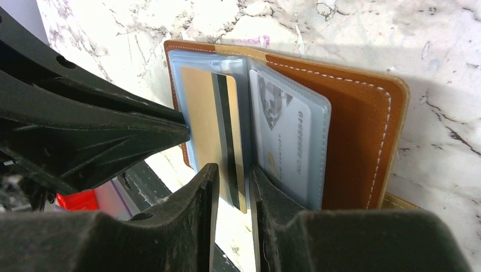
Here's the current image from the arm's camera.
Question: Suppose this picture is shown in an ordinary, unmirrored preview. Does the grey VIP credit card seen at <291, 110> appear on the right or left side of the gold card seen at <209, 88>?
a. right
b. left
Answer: a

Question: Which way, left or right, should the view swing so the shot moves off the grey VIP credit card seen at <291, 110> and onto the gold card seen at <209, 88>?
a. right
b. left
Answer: b

